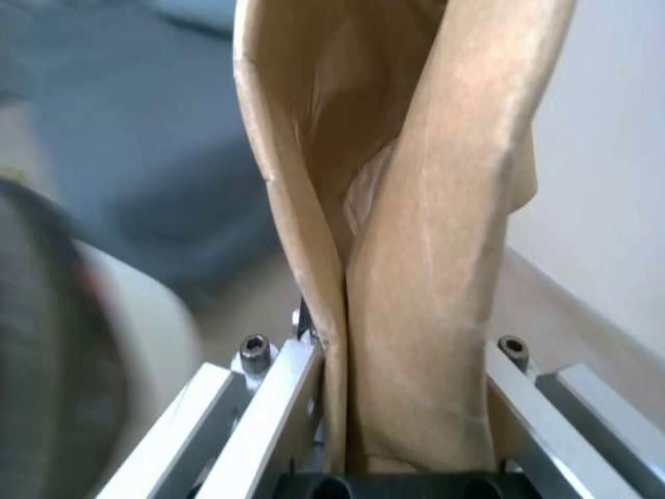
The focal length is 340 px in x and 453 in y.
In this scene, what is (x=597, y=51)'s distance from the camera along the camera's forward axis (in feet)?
1.792

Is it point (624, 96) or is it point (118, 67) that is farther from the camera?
point (118, 67)

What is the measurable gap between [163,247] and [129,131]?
19.6 cm

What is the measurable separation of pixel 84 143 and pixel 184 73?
0.262 m

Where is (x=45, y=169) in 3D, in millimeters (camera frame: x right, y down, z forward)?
(-512, -108, 597)

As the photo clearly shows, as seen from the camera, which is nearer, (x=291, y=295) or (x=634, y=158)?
(x=634, y=158)

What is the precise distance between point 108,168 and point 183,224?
14.0cm

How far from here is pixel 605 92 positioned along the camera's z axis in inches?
22.04

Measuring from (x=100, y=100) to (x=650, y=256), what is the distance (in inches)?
44.38

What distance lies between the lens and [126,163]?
0.595 m

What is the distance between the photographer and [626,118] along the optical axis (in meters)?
0.552

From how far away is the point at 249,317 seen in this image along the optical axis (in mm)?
779

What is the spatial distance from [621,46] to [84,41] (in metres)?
1.251

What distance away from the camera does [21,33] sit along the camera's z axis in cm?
100.6

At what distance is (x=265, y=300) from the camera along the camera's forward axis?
31.62 inches

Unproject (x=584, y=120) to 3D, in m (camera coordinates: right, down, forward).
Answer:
(0.451, -0.175, 0.603)

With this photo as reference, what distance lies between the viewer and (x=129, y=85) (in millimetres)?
778

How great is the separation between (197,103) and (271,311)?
1.230 feet

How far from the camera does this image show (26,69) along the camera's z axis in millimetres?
848

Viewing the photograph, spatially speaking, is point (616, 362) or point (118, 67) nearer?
point (616, 362)

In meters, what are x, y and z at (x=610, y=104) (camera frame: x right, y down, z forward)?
(0.465, -0.183, 0.562)
